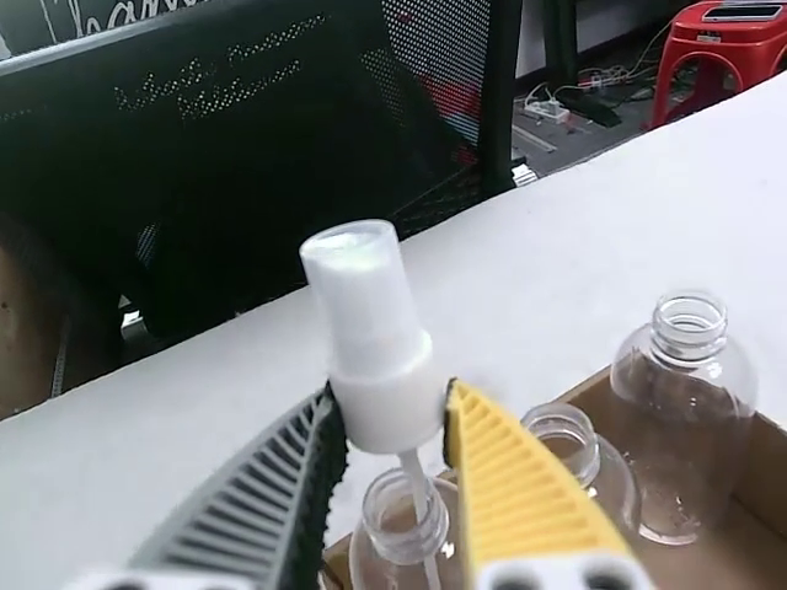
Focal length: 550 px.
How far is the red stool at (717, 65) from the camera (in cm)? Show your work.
Actual span ≈ 26.0 cm
Edge pixels: (660, 63), (775, 69)
Span in pixels = √((775 − 660)² + (69 − 63)²) = 115 px
Depth = focal length × actual span ÷ span in pixels = 550 × 26.0 ÷ 115 = 124.3 cm
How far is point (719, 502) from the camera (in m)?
0.206
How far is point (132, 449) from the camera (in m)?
0.313
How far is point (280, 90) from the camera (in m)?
0.409
